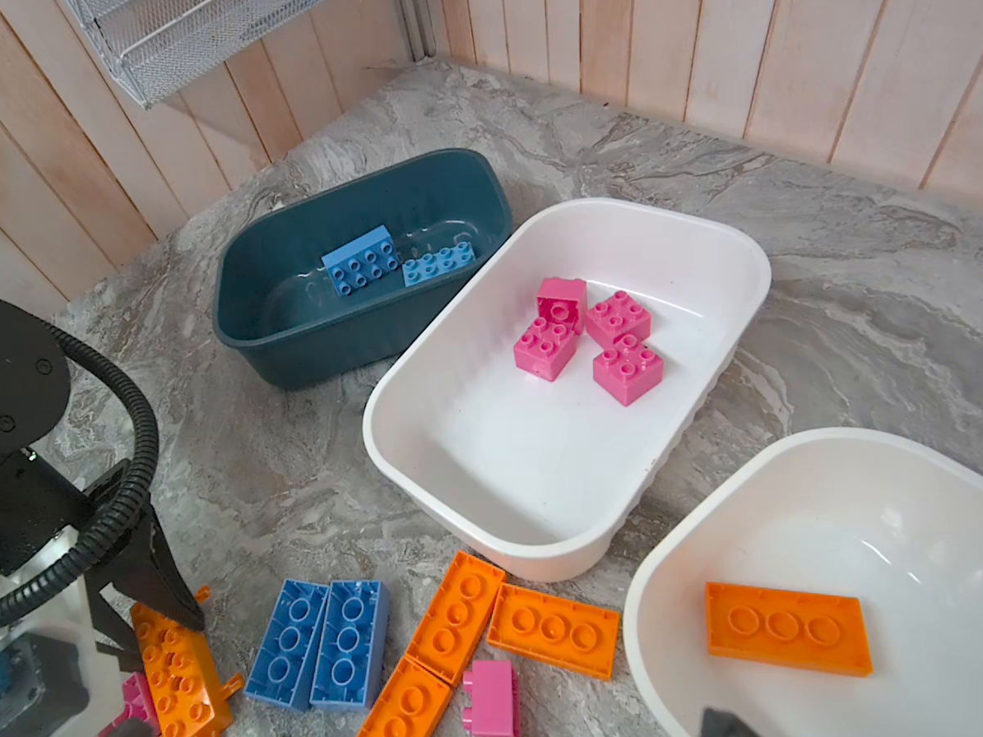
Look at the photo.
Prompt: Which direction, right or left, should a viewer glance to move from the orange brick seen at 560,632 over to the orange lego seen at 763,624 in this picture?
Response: right

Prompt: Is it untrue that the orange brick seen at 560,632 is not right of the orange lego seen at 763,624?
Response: no

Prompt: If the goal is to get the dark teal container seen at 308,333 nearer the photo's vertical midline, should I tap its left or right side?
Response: left

